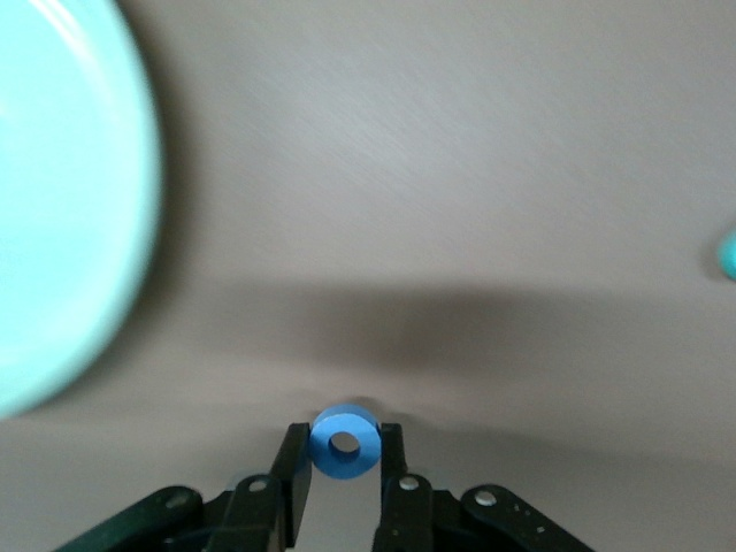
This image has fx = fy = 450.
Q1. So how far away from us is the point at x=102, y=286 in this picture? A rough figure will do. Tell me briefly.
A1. Approximately 15 centimeters.

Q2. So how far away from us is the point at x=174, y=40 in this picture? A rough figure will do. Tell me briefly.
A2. Approximately 16 centimeters.

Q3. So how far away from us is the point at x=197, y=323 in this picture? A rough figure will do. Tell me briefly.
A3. Approximately 17 centimeters.

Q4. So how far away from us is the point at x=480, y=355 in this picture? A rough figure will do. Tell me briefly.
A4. Approximately 17 centimeters.

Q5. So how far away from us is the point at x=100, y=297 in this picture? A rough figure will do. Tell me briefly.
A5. Approximately 15 centimeters.

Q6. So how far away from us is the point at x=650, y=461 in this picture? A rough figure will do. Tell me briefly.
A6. Approximately 17 centimeters.

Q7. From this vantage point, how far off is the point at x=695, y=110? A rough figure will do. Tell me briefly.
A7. Close to 15 centimeters.

